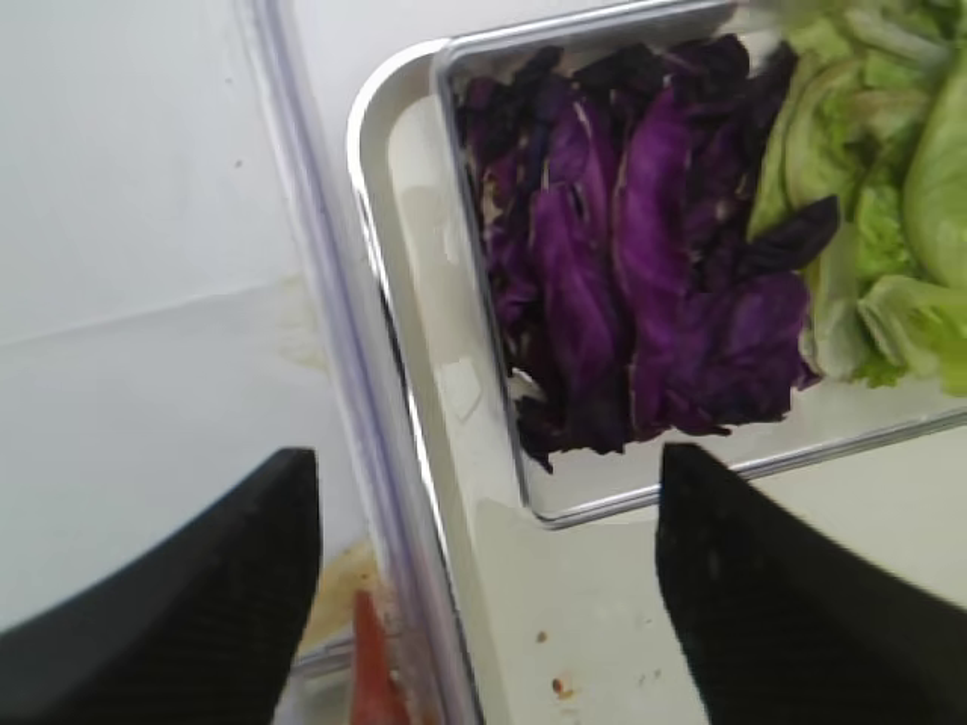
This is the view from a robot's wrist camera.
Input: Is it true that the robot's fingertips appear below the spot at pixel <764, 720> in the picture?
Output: no
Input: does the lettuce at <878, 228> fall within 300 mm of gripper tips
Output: yes
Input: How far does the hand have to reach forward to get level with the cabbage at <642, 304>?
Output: approx. 99 mm
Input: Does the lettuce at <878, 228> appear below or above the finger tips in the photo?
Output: above
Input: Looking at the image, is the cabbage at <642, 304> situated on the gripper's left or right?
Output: right
